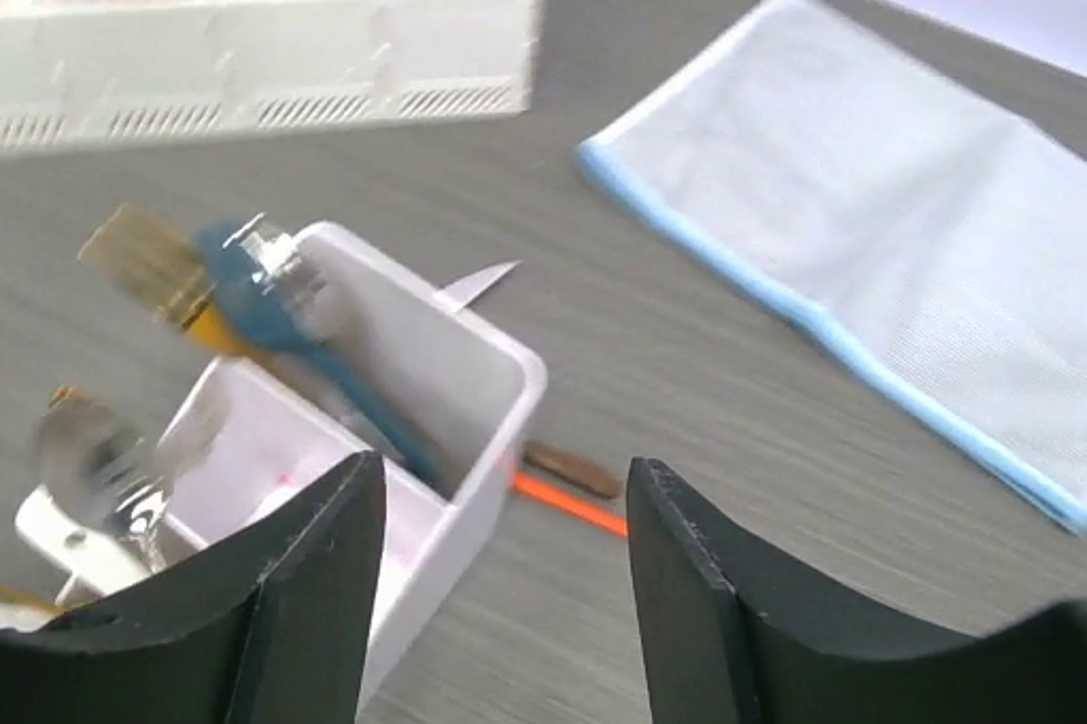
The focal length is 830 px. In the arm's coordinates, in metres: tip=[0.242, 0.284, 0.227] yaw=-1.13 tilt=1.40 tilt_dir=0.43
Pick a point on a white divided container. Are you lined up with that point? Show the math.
White divided container: pixel (54, 64)
Spot straight below the gripper: (473, 693)
Error right in the picture ≈ -0.215 m
Error up in the picture ≈ 0.277 m
Picture right, in the arm's axes = (cos(yaw), sin(yaw)) = (cos(-1.13), sin(-1.13)) = (0.427, -0.904)
Picture up, in the arm's axes = (-sin(yaw), cos(yaw)) = (0.904, 0.427)
Move = error right × picture right + error up × picture up = -0.215 × (0.427, -0.904) + 0.277 × (0.904, 0.427) = (0.159, 0.313) m
Goal = tip + move = (0.242, 0.284) + (0.159, 0.313) = (0.401, 0.597) m
Distance to move = √(0.159² + 0.313²) = 0.351 m
Lined up (within 0.02 m)? 0.351 ≥ 0.02, so no
